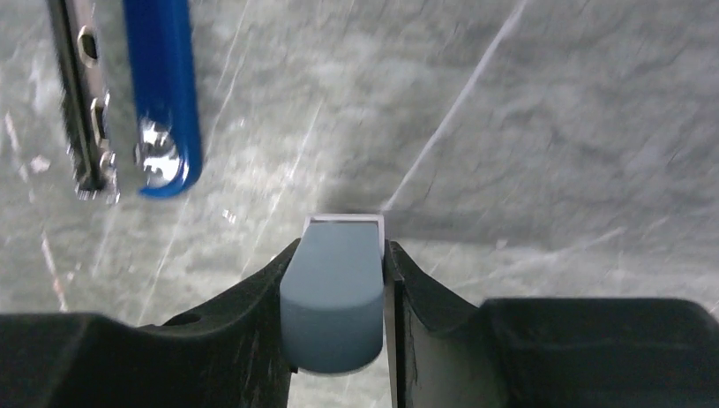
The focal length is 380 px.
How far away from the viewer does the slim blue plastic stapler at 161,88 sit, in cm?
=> Around 13.8 centimeters
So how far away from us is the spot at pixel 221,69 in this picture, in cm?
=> Around 14.0 centimeters
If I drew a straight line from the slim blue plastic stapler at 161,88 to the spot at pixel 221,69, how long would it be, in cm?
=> Around 2.2 centimeters
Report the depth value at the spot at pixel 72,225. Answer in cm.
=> Around 18.0 centimeters
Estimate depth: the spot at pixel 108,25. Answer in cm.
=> Around 13.8 centimeters
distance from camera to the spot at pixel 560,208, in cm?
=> Around 14.9 centimeters
